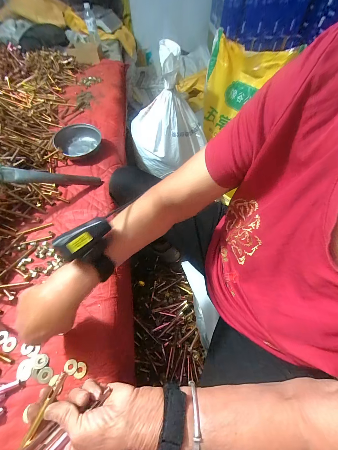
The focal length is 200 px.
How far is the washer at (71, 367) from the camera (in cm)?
32.6
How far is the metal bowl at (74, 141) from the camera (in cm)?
65.4
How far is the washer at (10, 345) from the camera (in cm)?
34.8
